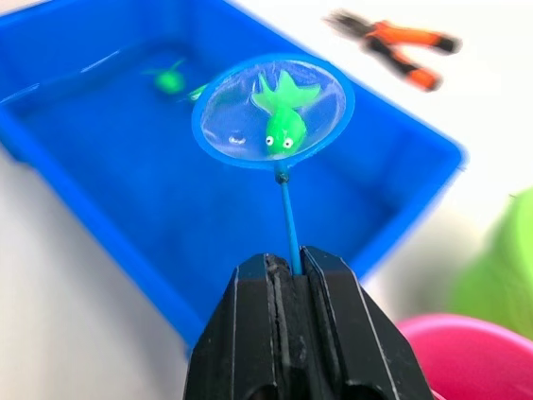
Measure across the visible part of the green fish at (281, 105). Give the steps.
Real size ≈ 3.9 cm
Opposite edges: (267, 149), (291, 76)
Size in pixels = √((291 − 267)² + (149 − 76)²) = 77 px
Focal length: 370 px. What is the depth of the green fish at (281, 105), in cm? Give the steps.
Distance from the camera = focal length × real size / size in pixels = 370 × 3.9 / 77 = 18.7 cm
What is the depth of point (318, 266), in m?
0.076
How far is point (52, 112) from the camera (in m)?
0.291
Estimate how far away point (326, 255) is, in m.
0.083
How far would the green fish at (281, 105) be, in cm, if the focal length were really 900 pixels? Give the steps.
Distance from the camera = focal length × real size / size in pixels = 900 × 3.9 / 77 = 45.6 cm
